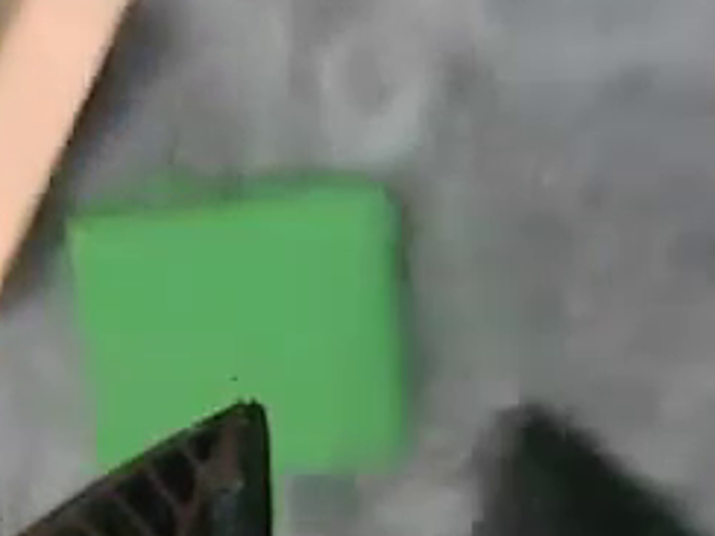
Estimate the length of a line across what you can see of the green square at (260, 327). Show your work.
Actual span ≈ 3.8 cm
Endpoints: (77, 334), (408, 322)
Span in pixels = √((408 − 77)² + (334 − 322)²) = 331 px
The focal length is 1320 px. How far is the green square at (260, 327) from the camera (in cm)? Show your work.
Distance = focal length × actual span ÷ span in pixels = 1320 × 3.8 ÷ 331 = 15.2 cm
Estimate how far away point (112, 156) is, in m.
0.151
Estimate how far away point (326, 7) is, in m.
0.146
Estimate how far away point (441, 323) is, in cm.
16.0
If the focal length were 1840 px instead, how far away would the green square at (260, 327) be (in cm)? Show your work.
Distance = focal length × actual span ÷ span in pixels = 1840 × 3.8 ÷ 331 = 21.1 cm
